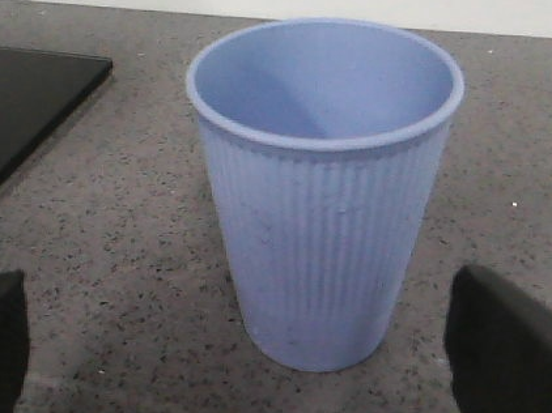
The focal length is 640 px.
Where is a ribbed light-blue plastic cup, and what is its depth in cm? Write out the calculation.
Location: (323, 114)
Edges: (245, 329), (345, 20)
Size in the image = √((345 − 245)² + (329 − 20)²) = 325 px
Physical size ≈ 11.9 cm
Depth = focal length × physical size ÷ size in the image = 640 × 11.9 ÷ 325 = 23.4 cm
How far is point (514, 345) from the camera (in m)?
0.087
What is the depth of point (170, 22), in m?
0.503
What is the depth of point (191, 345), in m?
0.242
